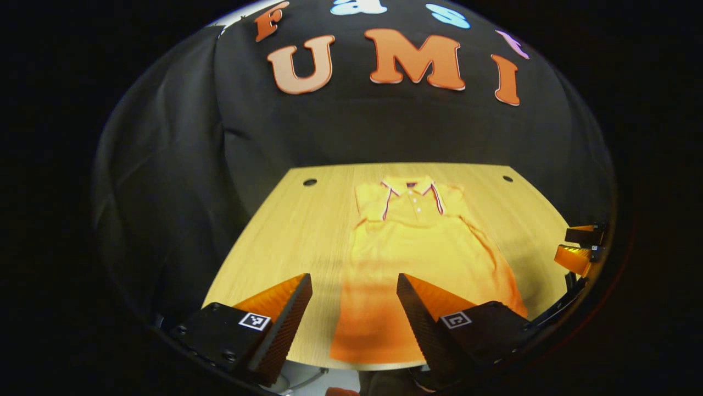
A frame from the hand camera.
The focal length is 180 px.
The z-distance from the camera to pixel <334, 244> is 38 centimeters.
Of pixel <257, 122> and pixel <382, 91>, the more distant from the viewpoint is pixel <257, 122>.
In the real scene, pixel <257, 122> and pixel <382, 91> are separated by 56 centimeters, point to point.
